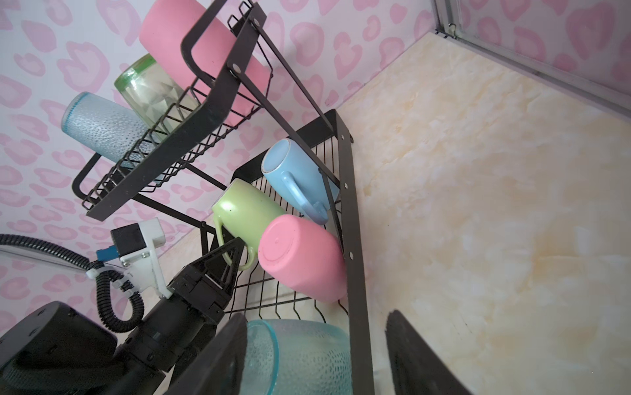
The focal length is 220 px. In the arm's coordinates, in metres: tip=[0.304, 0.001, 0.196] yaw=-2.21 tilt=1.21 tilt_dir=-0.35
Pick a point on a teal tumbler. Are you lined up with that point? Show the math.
Teal tumbler: at (299, 351)
Spot straight below the gripper: (430, 356)
Gap right in the picture: about -0.069 m
Gap up in the picture: about -0.001 m
Picture right, in the arm's axes = (cos(yaw), sin(yaw)) = (cos(-2.21), sin(-2.21)) = (-0.597, -0.803)
Picture up, in the arm's axes = (-sin(yaw), cos(yaw)) = (0.803, -0.597)
Move = gap right * picture right + gap up * picture up = -0.069 * (-0.597, -0.803) + (-0.001) * (0.803, -0.597) = (0.040, 0.056) m
New position = tip + move = (0.304, 0.001) + (0.040, 0.056) = (0.344, 0.057) m
Distance to move = sqrt(0.040^2 + 0.056^2) = 0.069 m
Lined up (within 0.02 m)? 0.069 >= 0.02, so no
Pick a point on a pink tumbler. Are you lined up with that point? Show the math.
Pink tumbler: at (301, 257)
Spot straight below the gripper: (430, 356)
Gap right in the picture: about -0.067 m
Gap up in the picture: about 0.070 m
Picture right, in the arm's axes = (cos(yaw), sin(yaw)) = (cos(-2.21), sin(-2.21)) = (-0.597, -0.803)
Picture up, in the arm's axes = (-sin(yaw), cos(yaw)) = (0.803, -0.597)
Move = gap right * picture right + gap up * picture up = -0.067 * (-0.597, -0.803) + 0.070 * (0.803, -0.597) = (0.096, 0.012) m
New position = tip + move = (0.304, 0.001) + (0.096, 0.012) = (0.400, 0.013) m
Distance to move = sqrt(0.096^2 + 0.012^2) = 0.097 m
Lined up (within 0.02 m)? 0.097 >= 0.02, so no
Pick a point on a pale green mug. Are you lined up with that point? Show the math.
Pale green mug: at (244, 210)
Spot straight below the gripper: (430, 356)
Gap right in the picture: about -0.177 m
Gap up in the picture: about 0.164 m
Picture right, in the arm's axes = (cos(yaw), sin(yaw)) = (cos(-2.21), sin(-2.21)) = (-0.597, -0.803)
Picture up, in the arm's axes = (-sin(yaw), cos(yaw)) = (0.803, -0.597)
Move = gap right * picture right + gap up * picture up = -0.177 * (-0.597, -0.803) + 0.164 * (0.803, -0.597) = (0.237, 0.044) m
New position = tip + move = (0.304, 0.001) + (0.237, 0.044) = (0.541, 0.045) m
Distance to move = sqrt(0.237^2 + 0.044^2) = 0.241 m
Lined up (within 0.02 m)? 0.241 >= 0.02, so no
